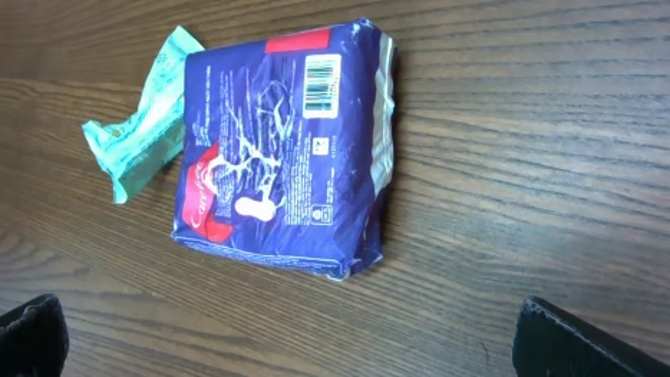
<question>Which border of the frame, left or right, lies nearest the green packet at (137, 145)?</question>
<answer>left</answer>
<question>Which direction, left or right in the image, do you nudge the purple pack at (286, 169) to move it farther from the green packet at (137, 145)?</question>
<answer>right</answer>
